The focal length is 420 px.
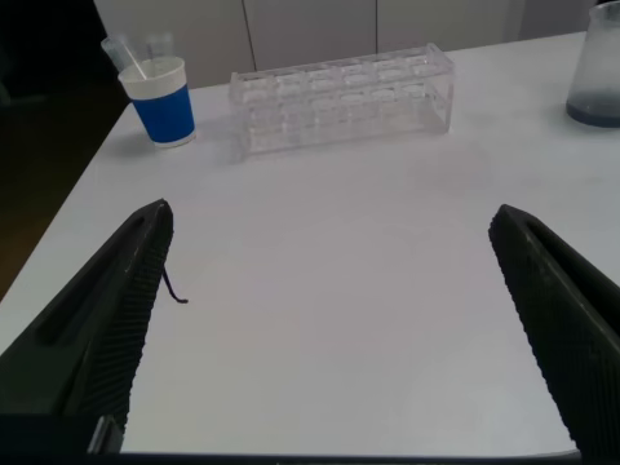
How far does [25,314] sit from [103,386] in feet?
1.080

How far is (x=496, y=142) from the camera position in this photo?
0.445 meters

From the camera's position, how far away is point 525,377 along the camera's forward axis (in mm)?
255

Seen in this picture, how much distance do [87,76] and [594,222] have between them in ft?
12.299

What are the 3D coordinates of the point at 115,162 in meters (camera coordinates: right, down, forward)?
(-0.241, -0.087, 0.506)

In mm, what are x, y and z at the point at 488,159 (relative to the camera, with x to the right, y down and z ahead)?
(178, -73, 424)

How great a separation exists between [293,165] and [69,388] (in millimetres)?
400

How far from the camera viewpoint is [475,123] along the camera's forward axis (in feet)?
1.571

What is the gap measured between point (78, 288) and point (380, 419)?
21.0 cm

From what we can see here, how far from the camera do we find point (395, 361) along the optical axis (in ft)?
0.891

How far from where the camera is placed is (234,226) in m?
0.388

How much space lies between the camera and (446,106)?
0.456 metres

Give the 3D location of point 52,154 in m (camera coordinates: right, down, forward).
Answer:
(-1.466, -0.445, 2.297)

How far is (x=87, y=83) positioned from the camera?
309.5 centimetres

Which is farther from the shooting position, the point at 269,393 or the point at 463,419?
the point at 269,393

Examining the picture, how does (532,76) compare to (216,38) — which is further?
(216,38)

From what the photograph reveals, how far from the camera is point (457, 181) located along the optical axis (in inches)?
15.84

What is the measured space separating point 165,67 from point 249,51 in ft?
2.916

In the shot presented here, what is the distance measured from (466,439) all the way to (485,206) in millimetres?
208

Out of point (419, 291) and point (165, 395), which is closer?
point (165, 395)

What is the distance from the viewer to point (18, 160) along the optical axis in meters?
2.293

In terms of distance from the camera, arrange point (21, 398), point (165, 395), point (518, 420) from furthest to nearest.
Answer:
point (165, 395)
point (518, 420)
point (21, 398)

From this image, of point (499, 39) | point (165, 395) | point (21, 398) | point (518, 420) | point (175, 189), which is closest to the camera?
point (21, 398)
